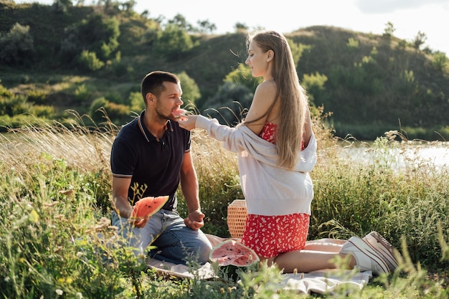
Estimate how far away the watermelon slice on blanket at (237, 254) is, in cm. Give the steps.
Edge pixels: (209, 257), (259, 259)
Actual size ≈ 36.8 cm
Apparent size = sqrt((259 - 209)^2 + (259 - 257)^2) = 50 px
Focal length ≈ 550 px
Distance = focal length * actual size / apparent size = 550 * 36.8 / 50 = 404.8 cm
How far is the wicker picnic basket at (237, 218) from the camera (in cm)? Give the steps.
Edge pixels: (238, 199), (236, 238)
Actual size ≈ 37.5 cm
Apparent size = sqrt((238 - 236)^2 + (238 - 199)^2) = 39 px
Distance = focal length * actual size / apparent size = 550 * 37.5 / 39 = 528.8 cm
